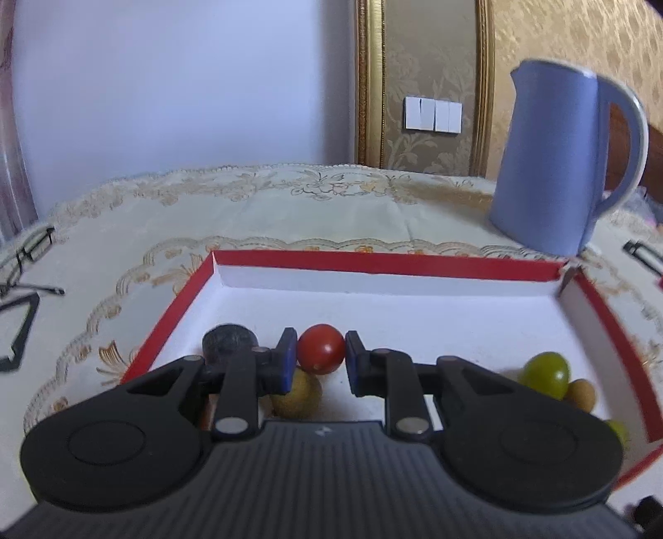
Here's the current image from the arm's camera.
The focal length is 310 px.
1. Let me know the depth of the spot at (457, 166). In centimetres, please. No need to be exact.
82 cm
2. Let me know the depth of the spot at (101, 137). In centimetres, please. No need to be exact.
74 cm
3. Let me know the depth of the spot at (200, 274). In centimetres, please. No need to be exact.
22 cm
4. Let me know the depth of the spot at (509, 201). In centimetres, please. No need to be exact.
32 cm
5. Let me know the depth of the spot at (347, 113). In centimetres, please. No need to be exact.
80 cm
6. Let me know the depth of the spot at (297, 226). In centimetres, please. No need to be exact.
35 cm
7. Tell me the distance between the camera and the spot at (153, 23). In centimetres, please. No need to be exact.
60 cm
8. Based on this photo, what's the distance between the spot at (509, 201) and the spot at (347, 113) in centimetres? No need to be exact.
61 cm
